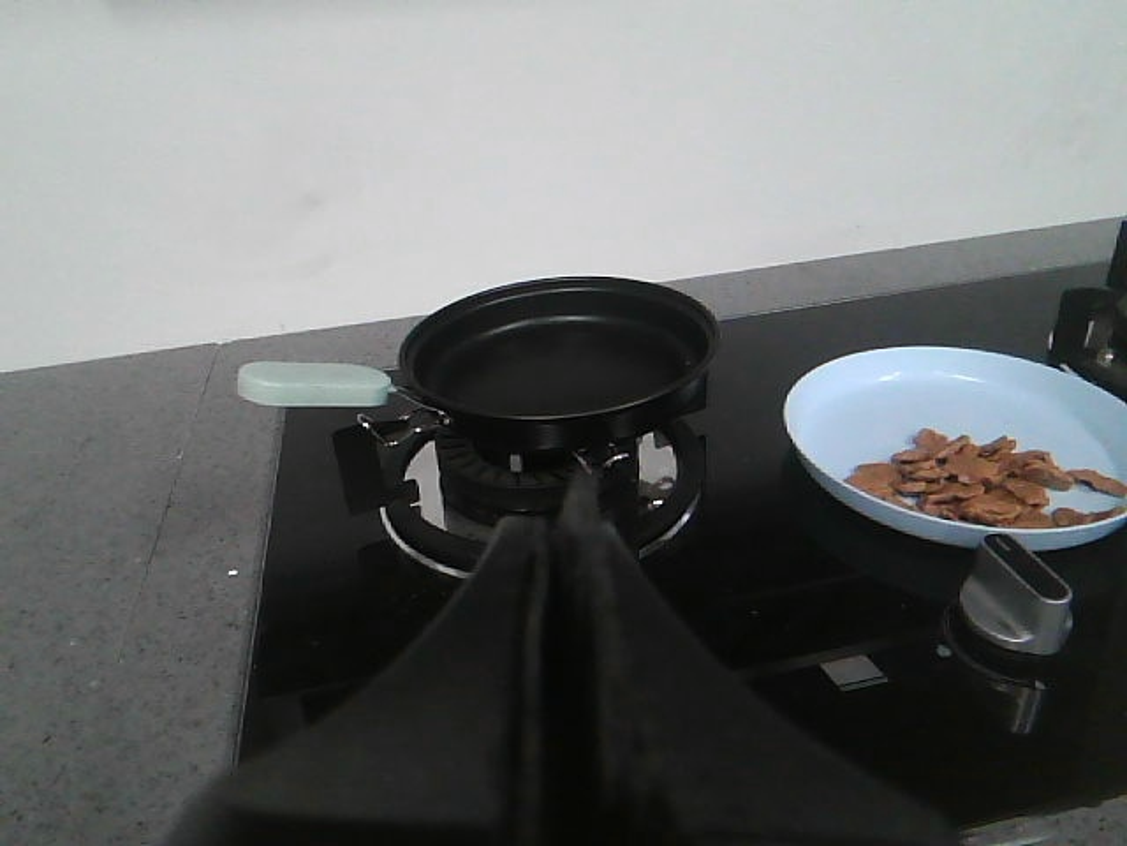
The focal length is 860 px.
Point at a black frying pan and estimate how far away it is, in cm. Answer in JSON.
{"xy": [569, 362], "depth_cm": 48.6}
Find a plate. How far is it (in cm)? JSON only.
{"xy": [858, 406], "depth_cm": 52.0}
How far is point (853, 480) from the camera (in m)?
0.451
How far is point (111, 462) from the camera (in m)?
0.536
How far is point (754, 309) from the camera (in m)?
0.685
